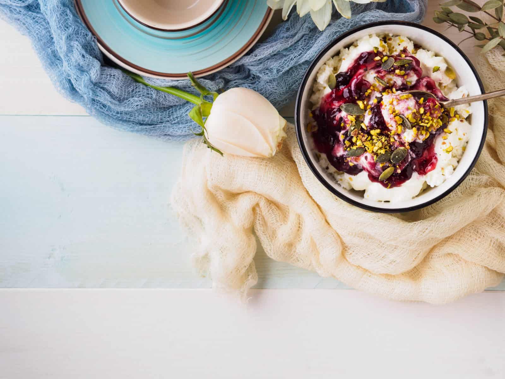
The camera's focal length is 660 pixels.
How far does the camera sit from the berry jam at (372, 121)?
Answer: 51.1 cm
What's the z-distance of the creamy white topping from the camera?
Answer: 50.5 cm
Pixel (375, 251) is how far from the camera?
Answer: 57.9 cm
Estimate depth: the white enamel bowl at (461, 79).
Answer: 52.4 cm
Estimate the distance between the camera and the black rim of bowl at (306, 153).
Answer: 52.0 cm
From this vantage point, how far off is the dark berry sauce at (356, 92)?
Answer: 51.3 cm
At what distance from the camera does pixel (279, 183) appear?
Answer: 56.8 cm
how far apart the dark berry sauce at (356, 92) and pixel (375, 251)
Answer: 14.7 cm
